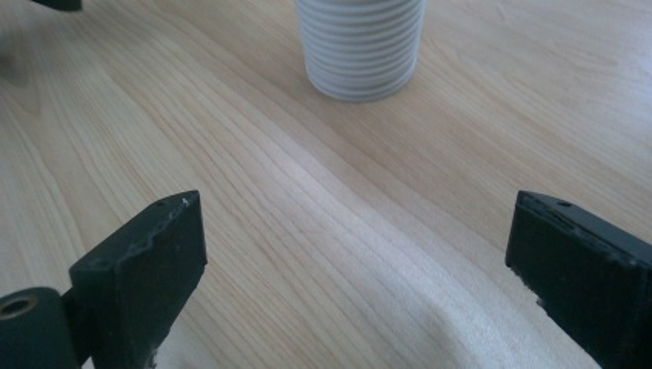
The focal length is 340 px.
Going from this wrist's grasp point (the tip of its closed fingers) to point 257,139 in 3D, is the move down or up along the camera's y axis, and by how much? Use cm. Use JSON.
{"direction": "up", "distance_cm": 3.3}

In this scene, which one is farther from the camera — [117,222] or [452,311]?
[117,222]

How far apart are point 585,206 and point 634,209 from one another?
0.021m

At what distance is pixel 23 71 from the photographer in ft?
0.861

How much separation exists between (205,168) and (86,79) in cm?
14.1

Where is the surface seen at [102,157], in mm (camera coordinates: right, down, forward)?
(-138, -16, 206)

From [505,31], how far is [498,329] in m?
0.196

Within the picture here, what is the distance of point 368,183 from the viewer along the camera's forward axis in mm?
177

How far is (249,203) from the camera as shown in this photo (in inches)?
7.01

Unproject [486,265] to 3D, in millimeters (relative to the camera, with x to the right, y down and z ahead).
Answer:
(72, 36, 149)

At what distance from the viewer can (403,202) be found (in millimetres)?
169

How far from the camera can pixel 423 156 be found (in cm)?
18.2

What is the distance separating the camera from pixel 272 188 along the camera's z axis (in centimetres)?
18.2

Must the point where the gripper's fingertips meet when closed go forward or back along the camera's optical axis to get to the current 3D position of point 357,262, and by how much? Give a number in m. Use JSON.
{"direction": "forward", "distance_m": 0.043}

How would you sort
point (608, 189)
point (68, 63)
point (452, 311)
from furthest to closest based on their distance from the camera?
point (68, 63) → point (608, 189) → point (452, 311)

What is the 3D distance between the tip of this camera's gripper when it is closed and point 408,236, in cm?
5.9

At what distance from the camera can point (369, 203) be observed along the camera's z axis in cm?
17.1

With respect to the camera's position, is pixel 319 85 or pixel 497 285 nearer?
pixel 497 285

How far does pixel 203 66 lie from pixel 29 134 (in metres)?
0.124

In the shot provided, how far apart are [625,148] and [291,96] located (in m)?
0.187

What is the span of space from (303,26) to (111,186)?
0.144 metres

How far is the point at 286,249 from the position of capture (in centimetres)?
16.2

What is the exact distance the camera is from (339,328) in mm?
142

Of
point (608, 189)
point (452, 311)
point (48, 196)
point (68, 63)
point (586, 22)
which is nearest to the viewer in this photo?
point (452, 311)

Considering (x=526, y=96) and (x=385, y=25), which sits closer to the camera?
(x=385, y=25)

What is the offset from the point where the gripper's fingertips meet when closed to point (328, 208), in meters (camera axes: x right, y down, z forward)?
(-0.007, 0.006, 0.060)

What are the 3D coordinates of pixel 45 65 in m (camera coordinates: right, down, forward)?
(-0.223, -0.095, 0.264)
